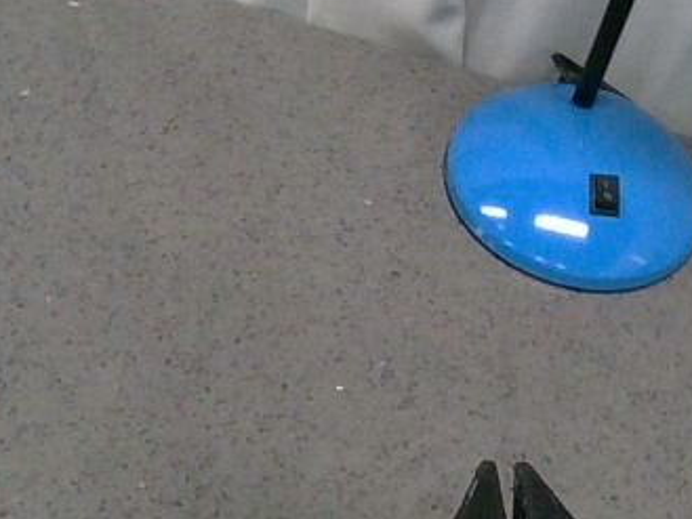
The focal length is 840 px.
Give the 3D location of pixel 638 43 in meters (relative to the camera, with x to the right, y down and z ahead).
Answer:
(0.157, -0.117, 0.443)

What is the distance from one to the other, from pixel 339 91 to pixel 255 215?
10.2cm

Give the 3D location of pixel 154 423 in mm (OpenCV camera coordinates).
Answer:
(-75, 65, 335)

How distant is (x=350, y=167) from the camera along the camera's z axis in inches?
17.15

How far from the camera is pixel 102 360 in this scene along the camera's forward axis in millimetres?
352

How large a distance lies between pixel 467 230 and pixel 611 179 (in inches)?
2.89

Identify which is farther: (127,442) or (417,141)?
(417,141)

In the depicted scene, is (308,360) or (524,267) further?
(524,267)

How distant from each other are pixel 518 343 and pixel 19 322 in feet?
0.704

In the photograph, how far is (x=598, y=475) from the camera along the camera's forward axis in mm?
335

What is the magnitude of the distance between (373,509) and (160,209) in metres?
0.178

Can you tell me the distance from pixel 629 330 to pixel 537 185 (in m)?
0.082

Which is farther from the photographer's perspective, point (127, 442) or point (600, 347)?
point (600, 347)

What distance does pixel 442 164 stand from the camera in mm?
441

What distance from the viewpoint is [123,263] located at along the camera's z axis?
0.385 m

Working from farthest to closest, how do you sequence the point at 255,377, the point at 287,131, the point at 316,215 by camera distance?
1. the point at 287,131
2. the point at 316,215
3. the point at 255,377

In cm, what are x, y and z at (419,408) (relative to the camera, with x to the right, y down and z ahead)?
(3.1, 6.3, 34.8)

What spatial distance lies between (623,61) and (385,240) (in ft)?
0.569

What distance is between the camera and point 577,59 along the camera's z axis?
46.9cm

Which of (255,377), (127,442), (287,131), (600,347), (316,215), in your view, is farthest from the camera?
(287,131)

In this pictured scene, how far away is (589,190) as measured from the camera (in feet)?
1.298

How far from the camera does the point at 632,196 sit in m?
0.401

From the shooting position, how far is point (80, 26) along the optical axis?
0.487 metres
